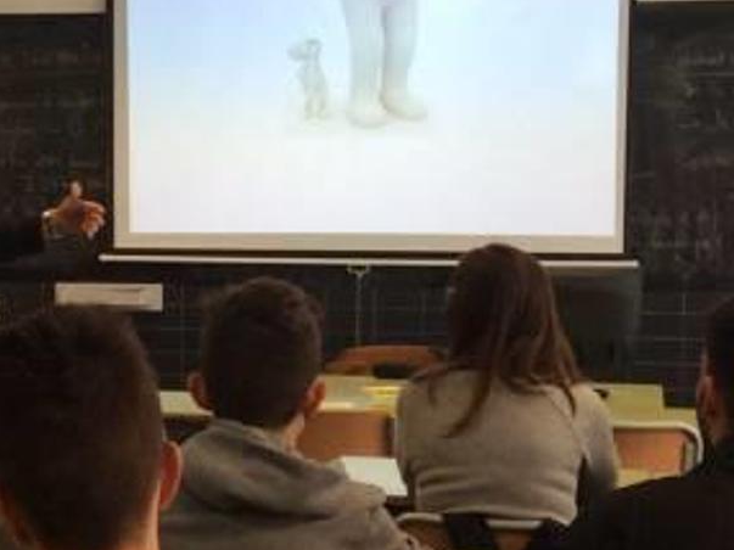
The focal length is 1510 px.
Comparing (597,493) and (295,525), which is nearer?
(295,525)

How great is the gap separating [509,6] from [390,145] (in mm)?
704

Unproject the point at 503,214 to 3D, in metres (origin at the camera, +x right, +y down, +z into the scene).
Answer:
(0.53, -0.23, 5.80)

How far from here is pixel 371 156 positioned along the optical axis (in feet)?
19.4

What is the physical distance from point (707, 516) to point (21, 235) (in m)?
2.82

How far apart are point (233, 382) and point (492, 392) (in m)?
0.99

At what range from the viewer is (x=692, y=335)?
5.72 metres

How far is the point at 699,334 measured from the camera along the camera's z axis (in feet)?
18.8

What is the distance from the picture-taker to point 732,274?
5663 millimetres

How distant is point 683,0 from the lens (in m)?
5.60

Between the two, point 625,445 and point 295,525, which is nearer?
point 295,525

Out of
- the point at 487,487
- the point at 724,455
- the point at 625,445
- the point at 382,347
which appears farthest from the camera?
the point at 382,347

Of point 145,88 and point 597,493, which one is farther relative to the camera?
point 145,88

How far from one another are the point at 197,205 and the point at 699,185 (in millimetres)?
1967

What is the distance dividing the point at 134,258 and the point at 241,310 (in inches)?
163

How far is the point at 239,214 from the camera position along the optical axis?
6.01 m

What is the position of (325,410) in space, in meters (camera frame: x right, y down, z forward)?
(-0.10, 0.34, 3.82)

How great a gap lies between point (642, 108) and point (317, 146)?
1272mm

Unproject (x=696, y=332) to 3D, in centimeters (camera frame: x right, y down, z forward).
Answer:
(126, 22, 572)

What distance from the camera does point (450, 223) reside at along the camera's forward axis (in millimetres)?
5848

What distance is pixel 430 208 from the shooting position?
19.2ft

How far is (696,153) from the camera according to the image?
5621mm

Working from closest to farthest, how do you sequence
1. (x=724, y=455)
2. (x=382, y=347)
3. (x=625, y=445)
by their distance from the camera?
(x=724, y=455)
(x=625, y=445)
(x=382, y=347)
